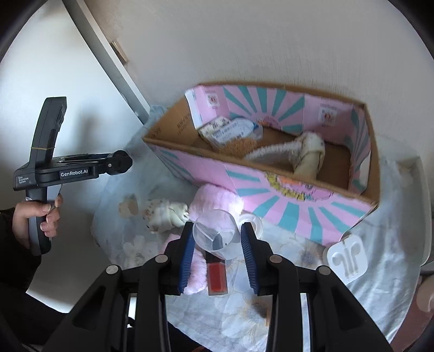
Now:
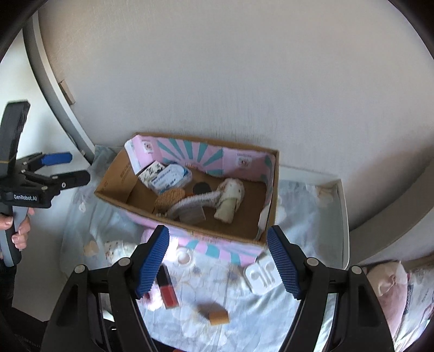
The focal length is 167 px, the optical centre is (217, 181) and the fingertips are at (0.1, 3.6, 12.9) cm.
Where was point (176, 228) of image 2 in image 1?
[251, 171]
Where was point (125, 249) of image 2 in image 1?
[170, 208]
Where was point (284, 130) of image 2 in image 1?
[369, 81]
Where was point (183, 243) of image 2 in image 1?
[251, 207]
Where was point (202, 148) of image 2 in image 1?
[279, 97]
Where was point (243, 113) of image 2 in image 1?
[325, 58]
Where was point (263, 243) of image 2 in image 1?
[372, 202]
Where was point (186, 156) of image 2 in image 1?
[259, 108]
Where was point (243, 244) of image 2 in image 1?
[347, 200]
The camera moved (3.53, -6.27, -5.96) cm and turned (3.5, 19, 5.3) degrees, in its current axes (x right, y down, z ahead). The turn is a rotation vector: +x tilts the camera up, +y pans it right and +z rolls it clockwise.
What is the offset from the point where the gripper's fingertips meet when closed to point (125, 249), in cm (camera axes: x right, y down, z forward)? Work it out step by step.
In image 1: (170, 208)
Lens distortion: too large to triangulate
Estimated depth ≈ 25.2 cm
Right of the camera ≈ -16.9 cm
Down from the camera ≈ 12.6 cm
Offset = (right, down, depth) - fingertips = (-16.9, 12.6, 25.2) - (0.1, 3.6, 12.9) = (-17.0, 9.0, 12.3) cm
If I closed now, would that point be between the fingertips? no
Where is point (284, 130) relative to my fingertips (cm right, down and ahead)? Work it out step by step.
In image 1: (369, 81)
Lens distortion: too large to triangulate
Estimated depth ≈ 26.3 cm
Right of the camera ≈ 11.6 cm
Down from the camera ≈ -8.9 cm
Offset = (right, down, depth) - fingertips = (11.6, -8.9, 26.3) - (0.1, 3.6, 12.9) = (11.5, -12.5, 13.4) cm
If I closed now, would that point be between the fingertips? no
